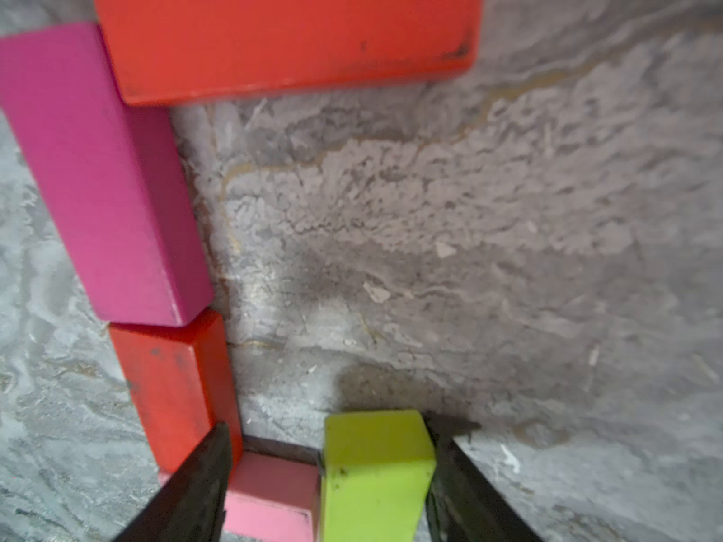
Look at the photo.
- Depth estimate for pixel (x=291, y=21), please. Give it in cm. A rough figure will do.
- The camera is 4 centimetres from pixel (x=291, y=21).
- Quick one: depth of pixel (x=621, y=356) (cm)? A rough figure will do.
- Roughly 8 centimetres.
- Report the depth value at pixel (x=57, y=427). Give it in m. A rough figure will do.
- Depth: 0.13 metres.
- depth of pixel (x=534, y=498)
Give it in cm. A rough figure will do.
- The camera is 11 centimetres from pixel (x=534, y=498).
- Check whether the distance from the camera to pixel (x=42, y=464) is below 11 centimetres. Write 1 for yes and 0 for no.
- 0
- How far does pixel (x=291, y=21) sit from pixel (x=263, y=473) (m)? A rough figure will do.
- It comes to 0.12 metres.
